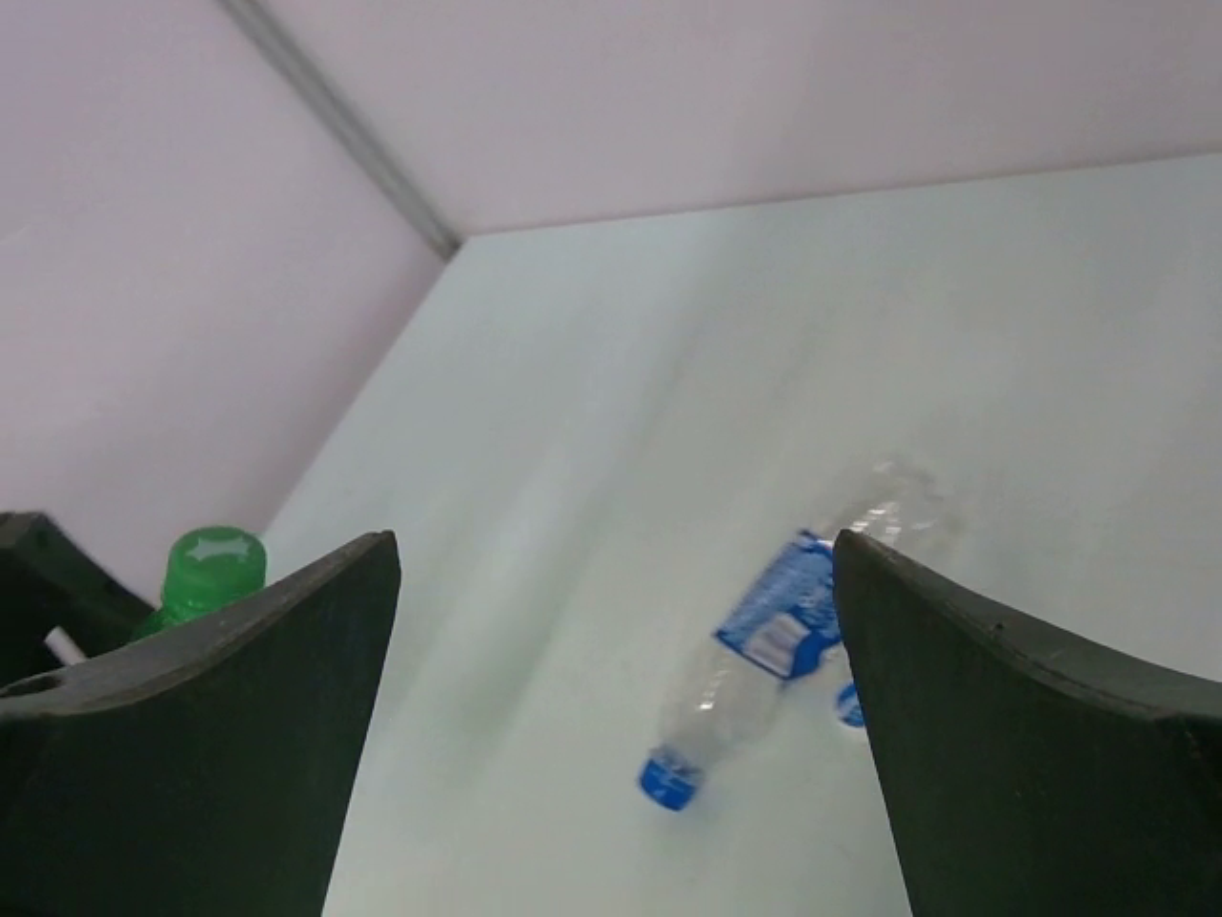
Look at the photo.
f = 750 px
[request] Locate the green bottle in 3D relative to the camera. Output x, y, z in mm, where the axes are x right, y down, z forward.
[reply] (-133, 33, 246)
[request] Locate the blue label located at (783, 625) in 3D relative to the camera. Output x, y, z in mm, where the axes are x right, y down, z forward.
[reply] (87, 86, 396)
